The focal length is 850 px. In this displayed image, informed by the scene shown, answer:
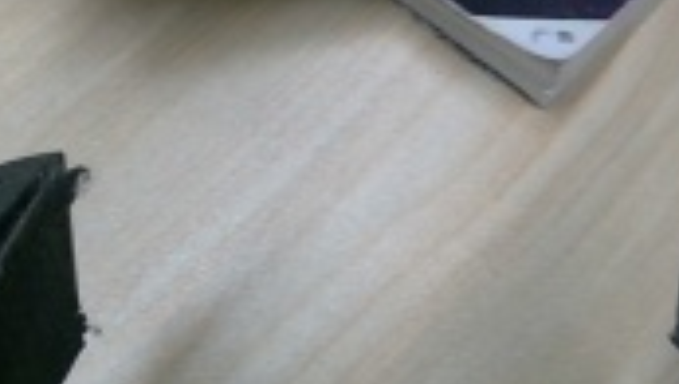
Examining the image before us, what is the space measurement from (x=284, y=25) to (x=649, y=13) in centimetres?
6.0

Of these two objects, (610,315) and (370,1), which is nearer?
(610,315)

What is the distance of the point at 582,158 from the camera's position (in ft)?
0.431

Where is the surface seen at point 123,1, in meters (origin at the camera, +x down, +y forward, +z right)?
(-0.033, 0.144, -0.037)

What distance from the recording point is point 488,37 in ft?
0.432

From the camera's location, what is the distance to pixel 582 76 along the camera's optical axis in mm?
137

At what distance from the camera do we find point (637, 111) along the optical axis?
13.4cm

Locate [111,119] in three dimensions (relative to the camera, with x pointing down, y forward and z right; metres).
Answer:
(-0.012, 0.136, -0.037)

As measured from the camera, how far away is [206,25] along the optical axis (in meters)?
0.142

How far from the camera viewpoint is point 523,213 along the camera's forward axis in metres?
0.128

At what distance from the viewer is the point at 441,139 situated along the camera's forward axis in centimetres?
13.3

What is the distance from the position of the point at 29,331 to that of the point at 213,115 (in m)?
0.062

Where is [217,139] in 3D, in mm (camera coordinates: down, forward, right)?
(-9, 134, -19)

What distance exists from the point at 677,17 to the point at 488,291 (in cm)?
5.7

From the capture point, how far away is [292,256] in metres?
0.127

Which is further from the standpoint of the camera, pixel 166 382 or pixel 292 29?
pixel 292 29

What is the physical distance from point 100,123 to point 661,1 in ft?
0.310

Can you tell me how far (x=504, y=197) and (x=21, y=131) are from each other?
0.077 metres

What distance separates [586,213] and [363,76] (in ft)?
0.133

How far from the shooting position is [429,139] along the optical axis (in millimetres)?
133
